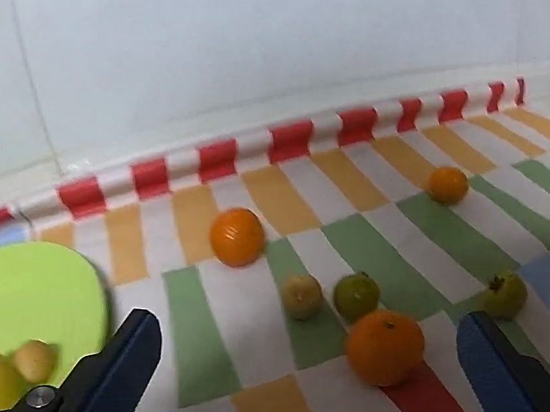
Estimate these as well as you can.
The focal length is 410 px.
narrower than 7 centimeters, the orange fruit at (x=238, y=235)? Yes.
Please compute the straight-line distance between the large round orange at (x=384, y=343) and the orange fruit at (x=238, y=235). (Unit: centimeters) About 12.7 centimeters.
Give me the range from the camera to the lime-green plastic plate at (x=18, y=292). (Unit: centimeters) About 25.9 centimeters.
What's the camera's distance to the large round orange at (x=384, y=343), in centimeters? About 19.1 centimeters.
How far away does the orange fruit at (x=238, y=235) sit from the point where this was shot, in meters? About 0.272 meters.
